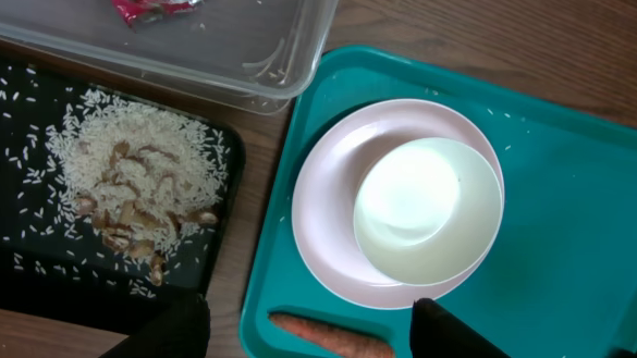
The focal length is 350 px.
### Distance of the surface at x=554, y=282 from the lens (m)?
0.361 m

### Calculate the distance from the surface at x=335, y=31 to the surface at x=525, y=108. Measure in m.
0.180 m

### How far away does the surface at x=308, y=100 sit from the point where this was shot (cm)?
29.1 cm

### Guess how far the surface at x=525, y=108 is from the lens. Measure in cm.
31.5 cm

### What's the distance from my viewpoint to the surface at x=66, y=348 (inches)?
12.4 in

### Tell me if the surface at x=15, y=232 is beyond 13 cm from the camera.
yes

